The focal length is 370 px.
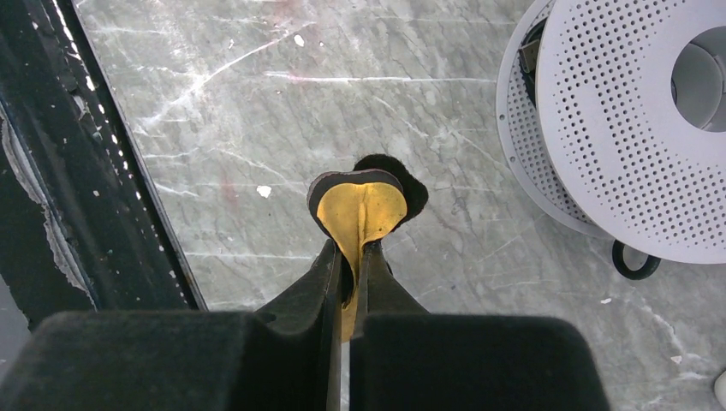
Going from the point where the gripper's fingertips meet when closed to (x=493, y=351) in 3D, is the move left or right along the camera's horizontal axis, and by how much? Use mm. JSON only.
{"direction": "right", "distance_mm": 16}

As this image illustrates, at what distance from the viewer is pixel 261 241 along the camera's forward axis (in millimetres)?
268

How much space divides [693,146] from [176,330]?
0.26m

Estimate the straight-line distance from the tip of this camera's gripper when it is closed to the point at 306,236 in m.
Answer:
0.12

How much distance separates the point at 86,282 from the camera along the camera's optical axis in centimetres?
26.6

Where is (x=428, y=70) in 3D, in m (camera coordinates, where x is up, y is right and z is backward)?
(0.092, 0.041, -0.256)

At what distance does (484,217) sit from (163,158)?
0.23m

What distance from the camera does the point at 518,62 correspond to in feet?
0.83

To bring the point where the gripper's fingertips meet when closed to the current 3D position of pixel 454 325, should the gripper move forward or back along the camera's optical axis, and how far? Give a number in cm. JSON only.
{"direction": "back", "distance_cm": 11.7}

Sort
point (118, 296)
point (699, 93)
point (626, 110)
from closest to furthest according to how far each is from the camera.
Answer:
point (626, 110) → point (699, 93) → point (118, 296)

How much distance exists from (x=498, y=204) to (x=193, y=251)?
223mm

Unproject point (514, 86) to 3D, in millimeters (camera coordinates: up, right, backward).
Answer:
(81, 100, -254)

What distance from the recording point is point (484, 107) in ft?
0.85

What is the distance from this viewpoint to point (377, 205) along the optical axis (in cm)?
12.6

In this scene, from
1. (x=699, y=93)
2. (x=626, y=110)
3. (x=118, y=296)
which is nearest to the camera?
(x=626, y=110)

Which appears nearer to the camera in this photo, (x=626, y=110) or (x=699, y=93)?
(x=626, y=110)

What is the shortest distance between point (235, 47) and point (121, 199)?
0.14 m

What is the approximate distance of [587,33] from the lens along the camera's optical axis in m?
0.19

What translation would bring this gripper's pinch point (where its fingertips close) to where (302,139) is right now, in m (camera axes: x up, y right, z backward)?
(0.064, -0.041, -0.111)

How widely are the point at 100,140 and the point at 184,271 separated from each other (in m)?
0.11

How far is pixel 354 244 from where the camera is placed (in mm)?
128

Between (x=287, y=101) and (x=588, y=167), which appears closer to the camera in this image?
(x=588, y=167)

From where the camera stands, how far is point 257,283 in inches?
10.68

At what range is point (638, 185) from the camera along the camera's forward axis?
19.9 cm

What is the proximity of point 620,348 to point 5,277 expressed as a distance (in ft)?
1.50

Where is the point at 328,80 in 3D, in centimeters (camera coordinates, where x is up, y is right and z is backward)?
(8.5, -2.9, -25.6)

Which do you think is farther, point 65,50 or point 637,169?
point 65,50
